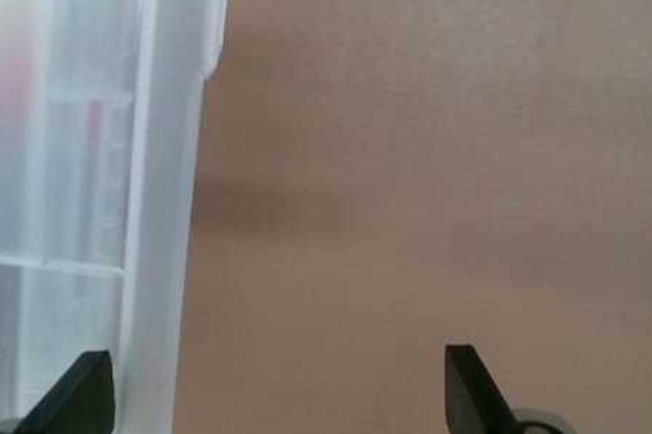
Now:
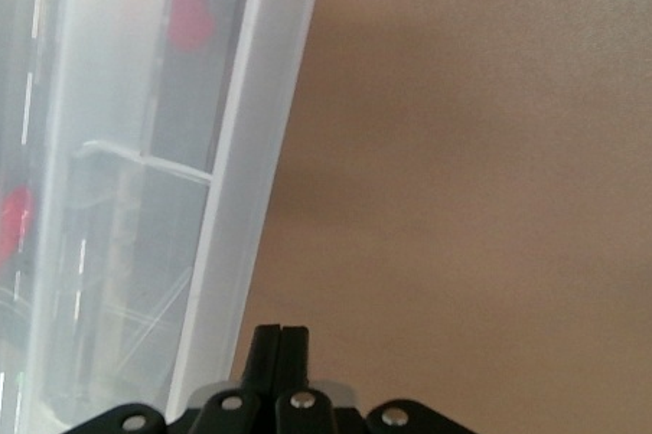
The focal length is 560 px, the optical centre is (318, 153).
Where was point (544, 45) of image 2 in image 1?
[430, 115]
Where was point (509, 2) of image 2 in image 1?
[397, 80]
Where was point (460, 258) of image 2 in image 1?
[378, 309]
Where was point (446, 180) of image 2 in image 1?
[358, 242]
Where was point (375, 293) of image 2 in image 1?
[304, 353]
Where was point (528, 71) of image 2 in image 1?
[419, 139]
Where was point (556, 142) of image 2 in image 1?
[448, 196]
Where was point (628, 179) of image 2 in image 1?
[509, 221]
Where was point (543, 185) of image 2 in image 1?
[441, 235]
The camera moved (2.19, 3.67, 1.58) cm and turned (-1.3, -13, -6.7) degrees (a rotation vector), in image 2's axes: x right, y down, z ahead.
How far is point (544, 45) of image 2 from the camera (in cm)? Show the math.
Match in image 1: (430, 115)
Lens distortion: small
With the camera's turn undone = (430, 115) rotated by (1.3, 13, 6.7) degrees = (576, 121)
Disparity in y = 121 − 45 = 76 px
Pixels from centre = 121 − 153 = -32 px
Depth = (focal length × move down − pixels from centre × move ahead) / disparity = (560 × 3.67 − (-32) × 1.58) / 76 = (2055.2 − (-50.56)) / 76 = 2105.76 / 76 = 27.7 cm
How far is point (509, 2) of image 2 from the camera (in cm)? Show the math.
Match in image 1: (397, 80)
Lens distortion: small
With the camera's turn undone = (397, 80) rotated by (1.3, 13, 6.7) degrees = (543, 80)
Disparity in y = 80 − 2 = 78 px
Pixels from centre = 80 − 153 = -73 px
Depth = (focal length × move down − pixels from centre × move ahead) / disparity = (560 × 3.67 − (-73) × 1.58) / 78 = (2055.2 − (-115.34)) / 78 = 2170.54 / 78 = 27.8 cm
